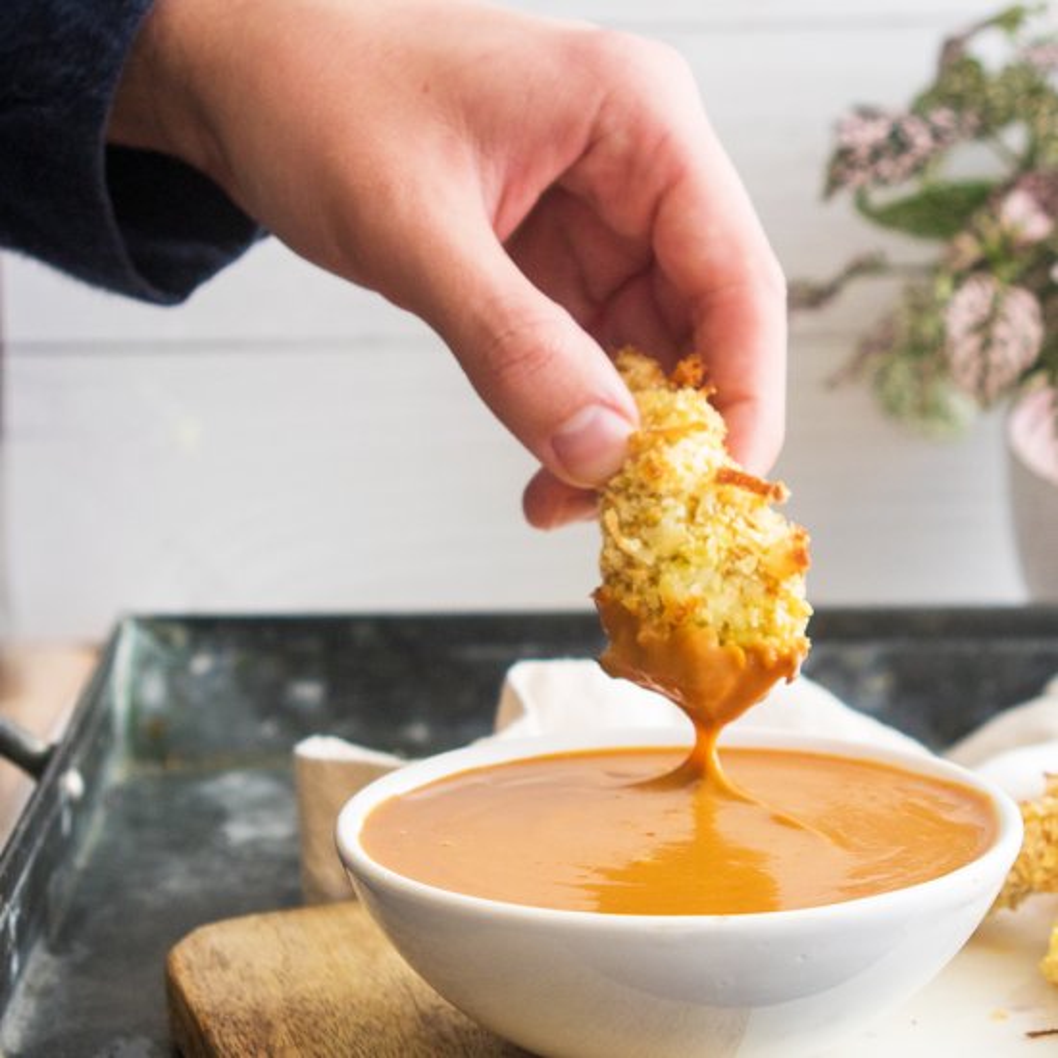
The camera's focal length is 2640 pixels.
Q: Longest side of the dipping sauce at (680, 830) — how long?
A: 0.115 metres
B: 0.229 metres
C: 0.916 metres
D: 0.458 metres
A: A: 0.115 metres
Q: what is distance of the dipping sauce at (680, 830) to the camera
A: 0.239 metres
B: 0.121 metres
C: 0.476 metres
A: C: 0.476 metres
